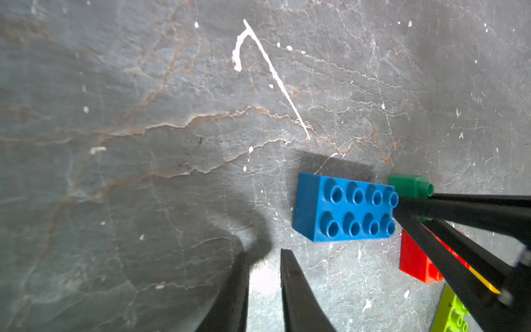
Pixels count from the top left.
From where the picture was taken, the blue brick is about 4.0 in away.
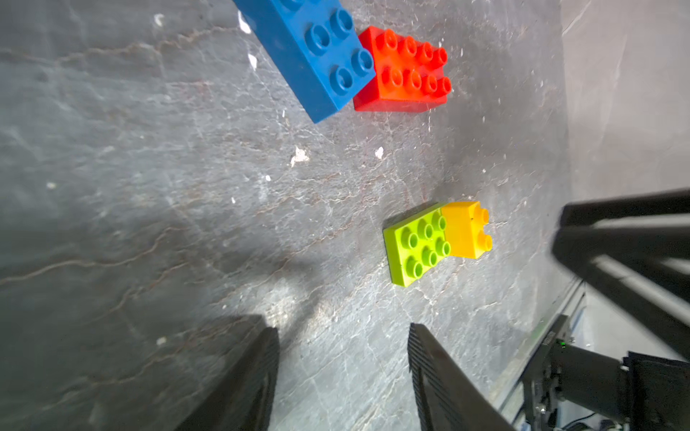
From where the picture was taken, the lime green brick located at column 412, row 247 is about 5.2 in away.
